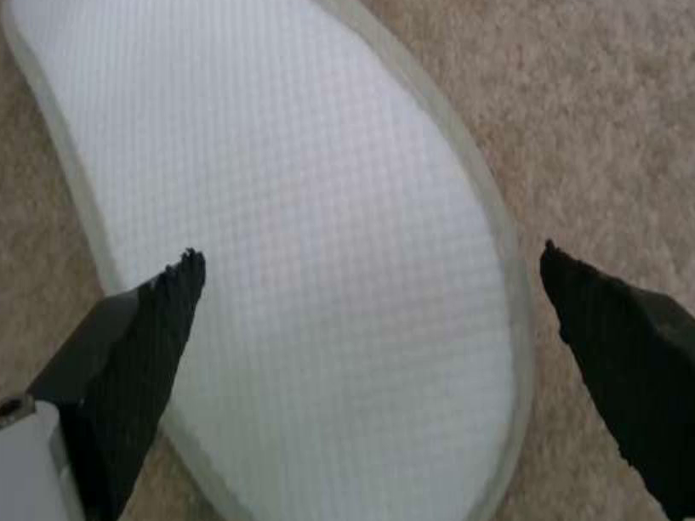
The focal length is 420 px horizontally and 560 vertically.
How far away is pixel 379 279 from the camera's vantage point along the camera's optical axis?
0.415ft

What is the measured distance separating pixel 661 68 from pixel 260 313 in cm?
19.7

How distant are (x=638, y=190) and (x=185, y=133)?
0.585ft

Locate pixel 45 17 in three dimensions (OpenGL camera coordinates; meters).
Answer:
(-0.129, 0.078, -0.176)

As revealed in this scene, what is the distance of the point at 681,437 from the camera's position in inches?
3.09

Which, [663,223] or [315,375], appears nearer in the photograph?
[315,375]

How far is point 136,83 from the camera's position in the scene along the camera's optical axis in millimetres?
152

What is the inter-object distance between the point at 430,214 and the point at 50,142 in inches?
6.46

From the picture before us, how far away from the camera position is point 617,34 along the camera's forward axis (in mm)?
198

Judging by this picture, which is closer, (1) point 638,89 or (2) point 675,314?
(2) point 675,314

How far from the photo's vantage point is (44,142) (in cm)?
17.7

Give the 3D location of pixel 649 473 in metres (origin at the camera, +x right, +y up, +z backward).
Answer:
(0.062, -0.033, -0.086)

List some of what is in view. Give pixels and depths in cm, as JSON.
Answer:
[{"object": "slipper", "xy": [299, 217], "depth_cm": 13.3}]

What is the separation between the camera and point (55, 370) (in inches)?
2.98

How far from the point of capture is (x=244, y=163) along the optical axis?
13.8cm

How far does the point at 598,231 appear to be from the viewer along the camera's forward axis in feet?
0.541

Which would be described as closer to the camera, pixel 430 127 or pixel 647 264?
pixel 430 127

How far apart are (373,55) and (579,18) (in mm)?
127
